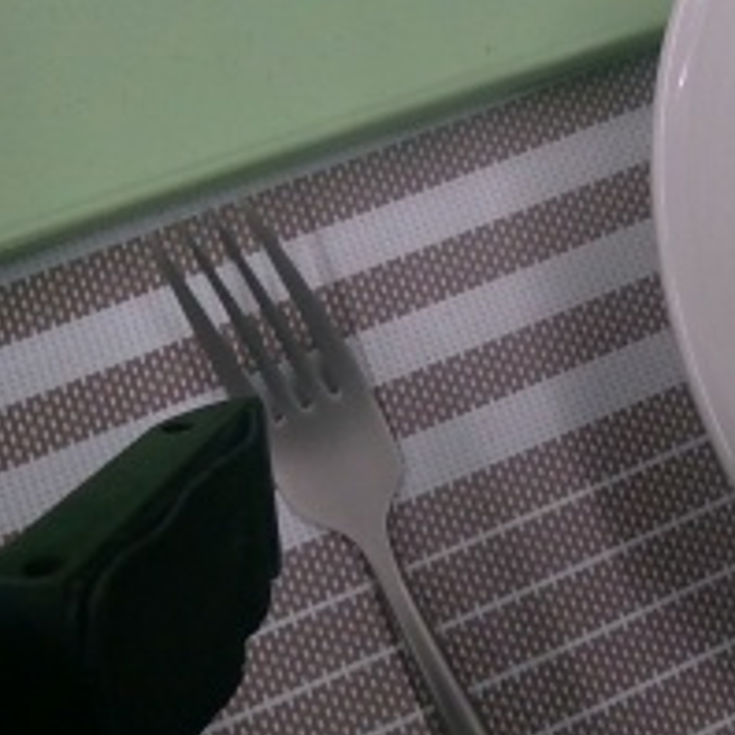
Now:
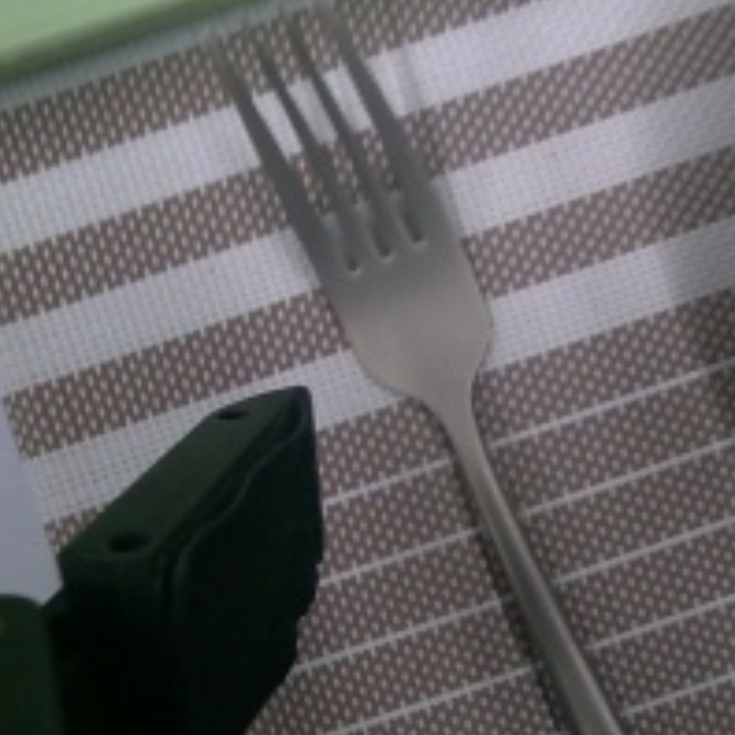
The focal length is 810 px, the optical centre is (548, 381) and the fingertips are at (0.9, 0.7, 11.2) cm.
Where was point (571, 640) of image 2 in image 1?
out of view
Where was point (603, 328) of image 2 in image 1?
[500, 458]
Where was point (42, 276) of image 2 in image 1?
out of view
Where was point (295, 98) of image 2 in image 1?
[222, 277]
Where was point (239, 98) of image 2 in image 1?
[174, 279]
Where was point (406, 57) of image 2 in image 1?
[319, 239]
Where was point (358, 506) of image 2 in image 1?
[287, 633]
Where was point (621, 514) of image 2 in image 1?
[527, 621]
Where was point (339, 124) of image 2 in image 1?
[261, 297]
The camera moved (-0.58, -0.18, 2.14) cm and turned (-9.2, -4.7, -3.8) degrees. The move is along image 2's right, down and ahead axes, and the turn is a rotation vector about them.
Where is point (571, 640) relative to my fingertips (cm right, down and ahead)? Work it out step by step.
In image 1: out of view, so can't triangulate
Depth by eye ≈ 13.5 cm
Right of the camera = (x − centre x) × depth ÷ focal length = (571 − 548) × 13.5 ÷ 810 = 0.4 cm
Down from the camera = (y − centre y) × depth ÷ focal length = (640 − 381) × 13.5 ÷ 810 = 4.3 cm
Offset = (right, down, depth) − fingertips = (0.4, 4.3, 13.5) − (0.9, 0.7, 11.2) = (-0.5, 3.6, 2.3) cm
If I closed now, would that point be between the fingertips? no
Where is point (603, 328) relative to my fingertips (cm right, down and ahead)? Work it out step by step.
In image 1: (500, 458)
Lens distortion: small
Without the rotation = (500, 458) rotated by (9.2, 4.7, 3.8) degrees = (566, 326)
Shift in x = 566 − 603 = -37 px
Pixels from centre = 566 − 548 = 18 px
Depth = (focal length × move right − pixels from centre × move ahead) ÷ shift = (810 × (-0.58) − 18 × 2.14) ÷ (-37) = (-469.8 − 38.52) ÷ (-37) = -508.32 ÷ (-37) = 13.7 cm
Right of the camera = (x − centre x) × depth ÷ focal length = (603 − 548) × 13.7 ÷ 810 = 0.9 cm
Down from the camera = (y − centre y) × depth ÷ focal length = (328 − 381) × 13.7 ÷ 810 = -0.9 cm
Offset = (right, down, depth) − fingertips = (0.9, -0.9, 13.7) − (0.9, 0.7, 11.2) = (0.0, -1.6, 2.5) cm
If I closed now, would that point be between the fingertips? no
